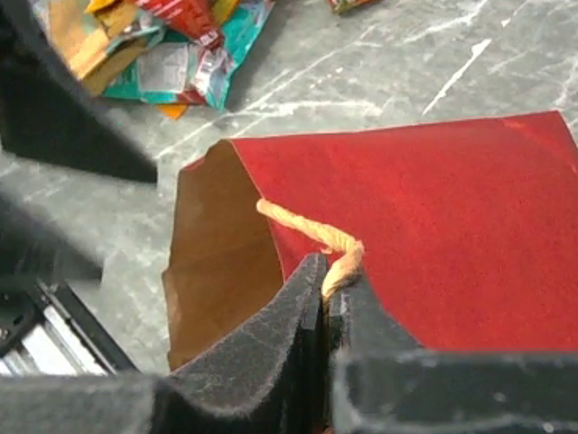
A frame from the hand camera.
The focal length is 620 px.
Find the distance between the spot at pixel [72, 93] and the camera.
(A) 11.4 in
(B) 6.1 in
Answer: A
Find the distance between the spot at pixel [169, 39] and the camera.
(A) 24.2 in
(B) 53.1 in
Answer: A
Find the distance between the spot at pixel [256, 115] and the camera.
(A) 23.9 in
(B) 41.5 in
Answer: A
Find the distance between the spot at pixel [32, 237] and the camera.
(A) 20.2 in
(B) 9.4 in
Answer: B
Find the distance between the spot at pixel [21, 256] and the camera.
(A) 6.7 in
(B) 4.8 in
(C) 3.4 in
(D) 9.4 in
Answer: D
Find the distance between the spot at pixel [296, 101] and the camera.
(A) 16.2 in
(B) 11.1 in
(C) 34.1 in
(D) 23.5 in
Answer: D
